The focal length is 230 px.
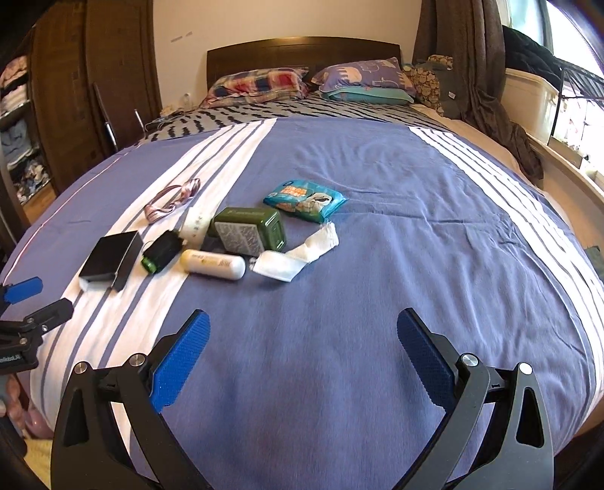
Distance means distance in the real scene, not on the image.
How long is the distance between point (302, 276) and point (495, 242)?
25.6cm

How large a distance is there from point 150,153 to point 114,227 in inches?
17.45

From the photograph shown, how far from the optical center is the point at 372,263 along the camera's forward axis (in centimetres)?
19.7

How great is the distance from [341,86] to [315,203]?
1.272 m

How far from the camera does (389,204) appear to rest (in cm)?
27.7

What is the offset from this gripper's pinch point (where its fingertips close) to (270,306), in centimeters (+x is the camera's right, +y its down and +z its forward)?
(-2.4, 0.7, 3.9)

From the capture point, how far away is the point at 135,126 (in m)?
1.275

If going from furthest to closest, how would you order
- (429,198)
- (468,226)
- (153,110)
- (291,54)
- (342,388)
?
(153,110), (291,54), (429,198), (468,226), (342,388)

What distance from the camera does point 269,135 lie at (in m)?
0.543

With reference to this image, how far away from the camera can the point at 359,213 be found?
0.259 m

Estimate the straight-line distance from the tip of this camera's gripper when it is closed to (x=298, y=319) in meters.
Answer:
0.032

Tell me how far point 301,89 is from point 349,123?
30.84 inches

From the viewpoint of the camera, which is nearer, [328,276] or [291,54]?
[328,276]

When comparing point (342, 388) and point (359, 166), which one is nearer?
point (342, 388)

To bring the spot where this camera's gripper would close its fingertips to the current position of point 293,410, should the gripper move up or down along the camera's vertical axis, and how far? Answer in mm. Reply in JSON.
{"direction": "down", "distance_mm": 57}

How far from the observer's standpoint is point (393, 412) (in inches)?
4.10

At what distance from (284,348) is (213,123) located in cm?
100.8

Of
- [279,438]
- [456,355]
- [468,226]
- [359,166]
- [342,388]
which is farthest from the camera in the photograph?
[359,166]

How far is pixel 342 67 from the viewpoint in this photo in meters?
1.103

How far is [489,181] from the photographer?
1.202ft

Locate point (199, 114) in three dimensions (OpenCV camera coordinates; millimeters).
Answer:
(-605, -795, 1123)

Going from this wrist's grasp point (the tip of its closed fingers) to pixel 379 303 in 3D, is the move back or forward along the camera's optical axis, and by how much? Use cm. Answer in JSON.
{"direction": "forward", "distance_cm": 3.6}

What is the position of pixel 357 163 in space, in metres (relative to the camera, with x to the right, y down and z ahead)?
(0.102, -0.155, 0.394)

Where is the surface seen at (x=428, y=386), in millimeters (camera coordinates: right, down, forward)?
(49, 53, 68)

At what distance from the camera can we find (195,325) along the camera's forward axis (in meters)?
0.095

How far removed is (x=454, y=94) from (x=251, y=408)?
1.585 meters

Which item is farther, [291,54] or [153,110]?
[153,110]
